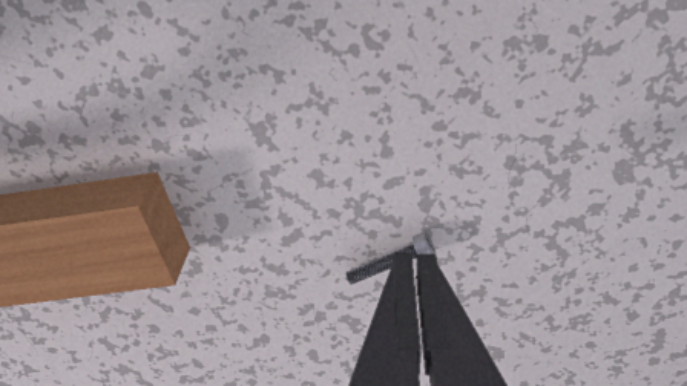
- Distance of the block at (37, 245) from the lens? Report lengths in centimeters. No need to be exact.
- About 19 cm
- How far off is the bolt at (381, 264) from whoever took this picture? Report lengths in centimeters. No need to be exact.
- About 20 cm
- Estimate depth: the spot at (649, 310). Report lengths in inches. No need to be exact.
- About 8 in
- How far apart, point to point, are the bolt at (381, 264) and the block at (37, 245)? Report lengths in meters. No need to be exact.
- About 0.11 m
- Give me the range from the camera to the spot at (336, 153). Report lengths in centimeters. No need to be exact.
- About 18 cm
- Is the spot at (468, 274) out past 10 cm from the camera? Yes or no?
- Yes
